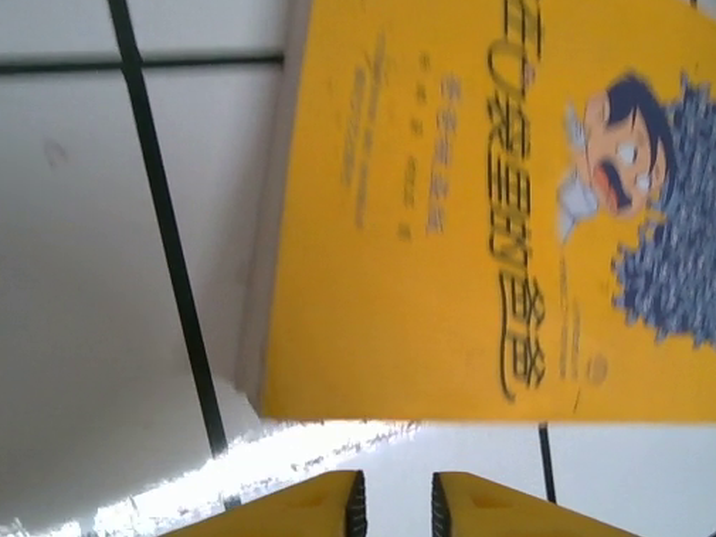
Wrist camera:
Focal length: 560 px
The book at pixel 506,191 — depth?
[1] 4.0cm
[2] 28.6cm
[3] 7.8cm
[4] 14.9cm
4
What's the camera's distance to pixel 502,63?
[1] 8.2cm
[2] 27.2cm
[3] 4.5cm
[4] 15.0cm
4
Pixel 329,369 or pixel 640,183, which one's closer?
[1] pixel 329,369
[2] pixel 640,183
1
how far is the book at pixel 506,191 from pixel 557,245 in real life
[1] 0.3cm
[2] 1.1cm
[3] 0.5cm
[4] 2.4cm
4
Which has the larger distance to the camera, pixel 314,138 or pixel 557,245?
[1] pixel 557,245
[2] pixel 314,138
1
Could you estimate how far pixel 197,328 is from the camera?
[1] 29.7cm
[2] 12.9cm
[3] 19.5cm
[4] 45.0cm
2
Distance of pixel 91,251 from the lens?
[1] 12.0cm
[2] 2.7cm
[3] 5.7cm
1
